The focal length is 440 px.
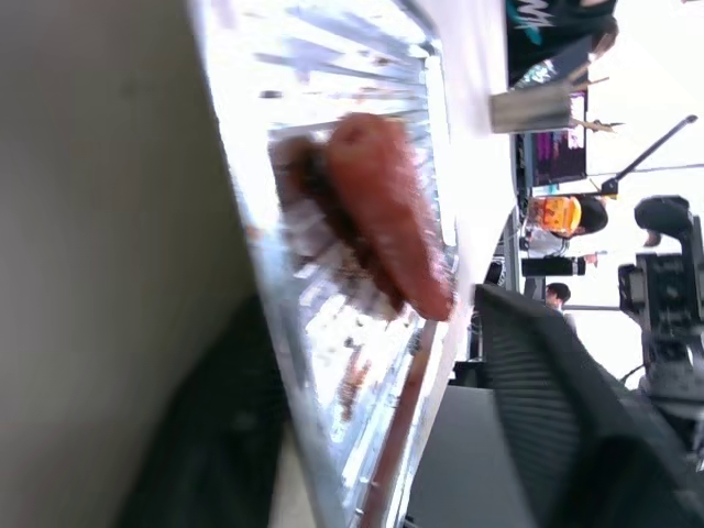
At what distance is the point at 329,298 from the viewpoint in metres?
0.110

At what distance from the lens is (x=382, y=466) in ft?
0.420

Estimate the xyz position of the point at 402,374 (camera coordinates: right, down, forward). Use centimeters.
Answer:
(1.8, 3.9, 15.6)

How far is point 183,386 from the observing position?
0.069 metres

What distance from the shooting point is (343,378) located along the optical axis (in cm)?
11.6

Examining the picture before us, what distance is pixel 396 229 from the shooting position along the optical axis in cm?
11.2

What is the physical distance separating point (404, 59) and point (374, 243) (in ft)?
0.364

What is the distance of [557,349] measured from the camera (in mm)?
68

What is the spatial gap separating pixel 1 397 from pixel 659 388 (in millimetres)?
422

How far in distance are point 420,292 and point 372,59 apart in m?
0.087

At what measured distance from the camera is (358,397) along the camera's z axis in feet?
0.400

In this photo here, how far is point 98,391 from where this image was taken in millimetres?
62

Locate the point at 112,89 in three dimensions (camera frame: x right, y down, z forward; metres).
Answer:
(-0.037, -0.027, 0.066)

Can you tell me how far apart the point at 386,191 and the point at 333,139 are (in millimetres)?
17

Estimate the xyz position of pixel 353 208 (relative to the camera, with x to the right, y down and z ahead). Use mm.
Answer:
(0, -14, 107)

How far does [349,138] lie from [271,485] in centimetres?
7.1

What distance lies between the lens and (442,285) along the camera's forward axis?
139 mm
